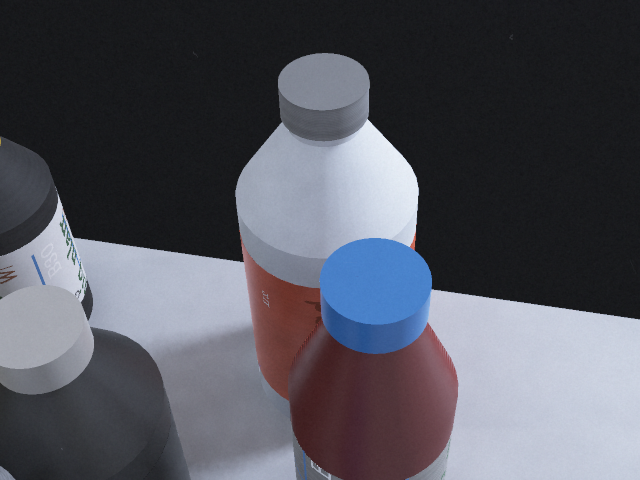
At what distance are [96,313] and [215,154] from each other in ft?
1.593

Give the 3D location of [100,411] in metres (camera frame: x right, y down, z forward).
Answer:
(-0.066, 0.051, 0.271)

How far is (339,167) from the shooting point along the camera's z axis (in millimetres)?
302

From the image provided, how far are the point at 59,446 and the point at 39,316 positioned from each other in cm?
4.0

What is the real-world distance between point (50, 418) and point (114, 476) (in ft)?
0.092

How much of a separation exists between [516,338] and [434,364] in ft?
0.580

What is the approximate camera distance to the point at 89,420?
0.269m

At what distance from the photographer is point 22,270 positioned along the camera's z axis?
1.257 ft

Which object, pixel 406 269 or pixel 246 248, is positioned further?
pixel 246 248

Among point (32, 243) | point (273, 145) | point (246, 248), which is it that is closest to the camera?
point (273, 145)

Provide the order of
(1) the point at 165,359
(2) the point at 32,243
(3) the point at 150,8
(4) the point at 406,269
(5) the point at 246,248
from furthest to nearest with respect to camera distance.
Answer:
(3) the point at 150,8 > (1) the point at 165,359 > (2) the point at 32,243 > (5) the point at 246,248 > (4) the point at 406,269

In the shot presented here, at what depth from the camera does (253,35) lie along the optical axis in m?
0.792

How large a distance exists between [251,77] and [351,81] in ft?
1.793

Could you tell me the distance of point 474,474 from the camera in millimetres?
379

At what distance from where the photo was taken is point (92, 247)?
471 mm

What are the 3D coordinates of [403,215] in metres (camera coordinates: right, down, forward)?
(0.029, -0.009, 0.318)

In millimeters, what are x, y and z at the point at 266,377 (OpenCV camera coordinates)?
(-23, 60, 392)

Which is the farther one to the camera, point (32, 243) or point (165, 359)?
point (165, 359)

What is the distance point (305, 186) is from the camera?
304 millimetres

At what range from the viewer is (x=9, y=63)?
0.878 meters

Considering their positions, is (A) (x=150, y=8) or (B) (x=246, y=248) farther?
(A) (x=150, y=8)

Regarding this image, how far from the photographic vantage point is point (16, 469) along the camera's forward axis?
27.0 centimetres

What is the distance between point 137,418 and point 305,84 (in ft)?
0.390
